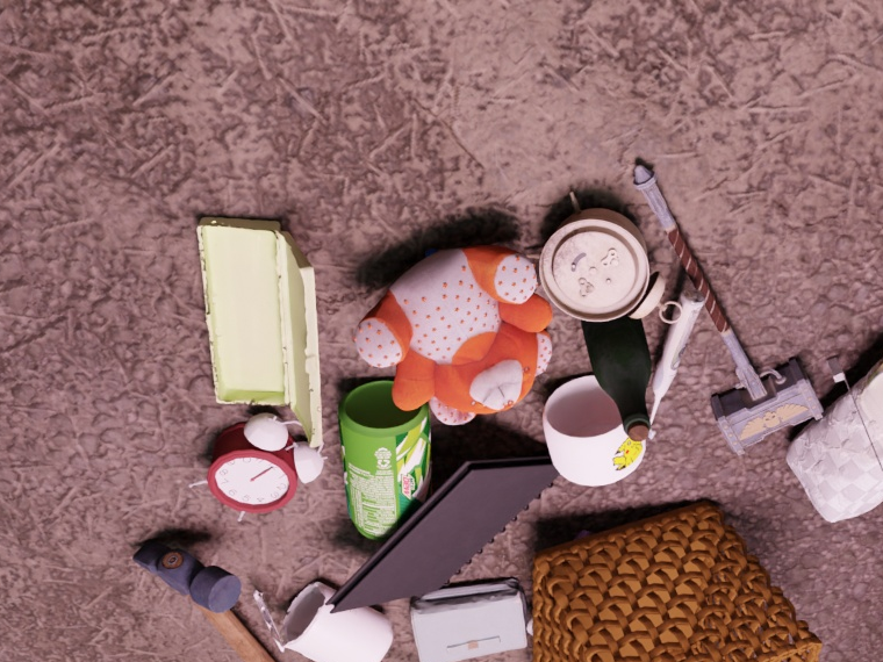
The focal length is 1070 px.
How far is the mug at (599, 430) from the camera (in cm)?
102.4
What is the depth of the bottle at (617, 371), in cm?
92.5
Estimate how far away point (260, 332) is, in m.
0.891
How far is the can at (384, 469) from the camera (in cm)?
101.7
